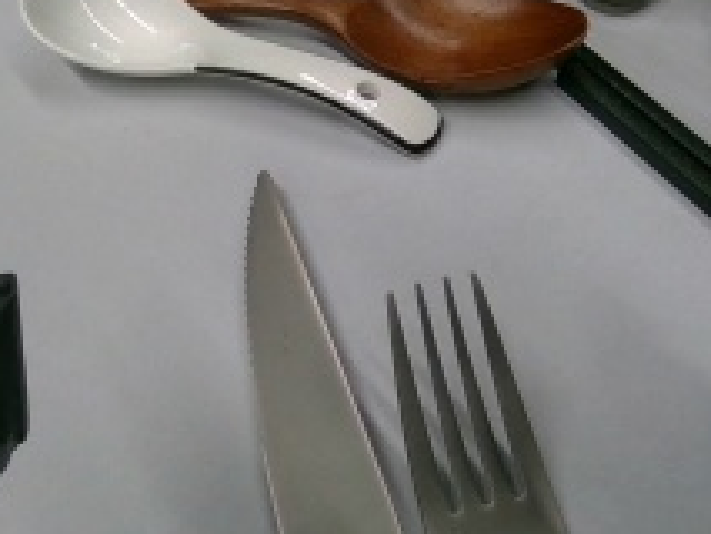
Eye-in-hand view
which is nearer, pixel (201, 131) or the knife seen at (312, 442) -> the knife seen at (312, 442)
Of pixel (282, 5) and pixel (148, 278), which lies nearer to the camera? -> pixel (148, 278)
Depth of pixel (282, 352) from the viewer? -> about 15.1 centimeters
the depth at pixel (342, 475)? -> about 13.4 centimeters
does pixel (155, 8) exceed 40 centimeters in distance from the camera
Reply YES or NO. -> NO
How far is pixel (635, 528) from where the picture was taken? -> about 13.0 centimeters
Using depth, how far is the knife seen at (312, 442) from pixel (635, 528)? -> about 5.8 centimeters
